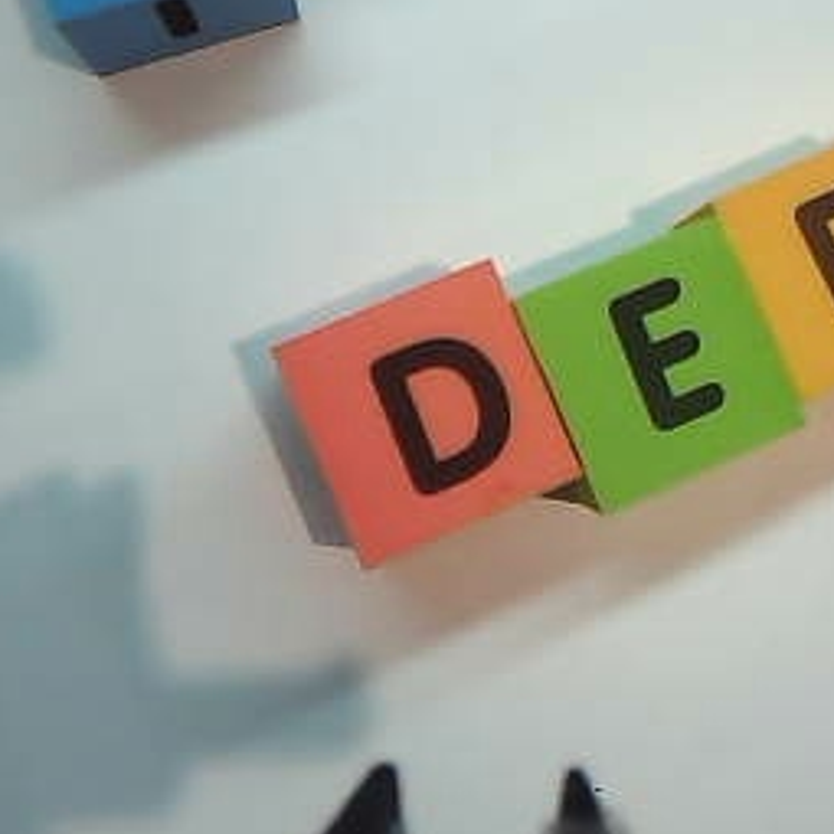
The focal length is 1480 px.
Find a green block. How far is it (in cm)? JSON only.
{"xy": [655, 351], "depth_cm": 32.0}
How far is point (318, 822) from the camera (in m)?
0.346
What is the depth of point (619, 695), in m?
0.359
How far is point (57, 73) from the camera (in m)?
0.358
